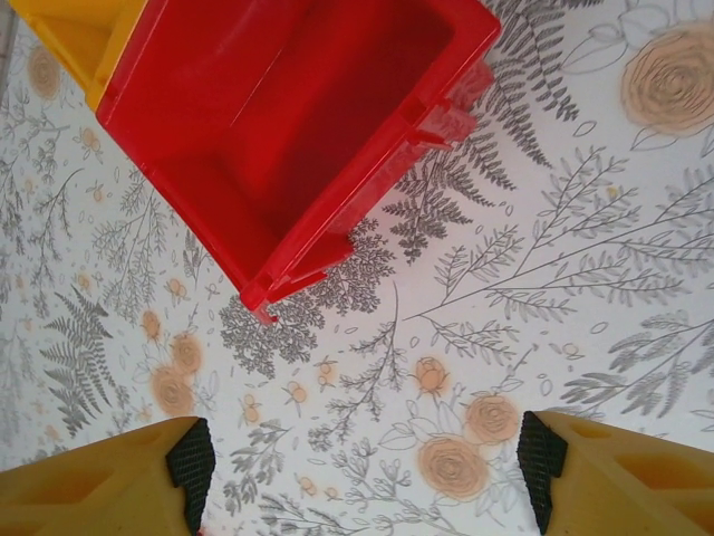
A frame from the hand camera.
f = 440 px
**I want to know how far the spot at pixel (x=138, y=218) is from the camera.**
317 mm

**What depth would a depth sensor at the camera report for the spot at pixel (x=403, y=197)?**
229 mm

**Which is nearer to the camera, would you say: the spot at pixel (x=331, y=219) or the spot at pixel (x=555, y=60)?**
the spot at pixel (x=331, y=219)

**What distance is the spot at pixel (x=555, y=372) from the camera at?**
213 mm

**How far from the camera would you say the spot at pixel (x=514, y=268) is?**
212 mm

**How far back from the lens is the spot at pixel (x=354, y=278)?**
251 mm

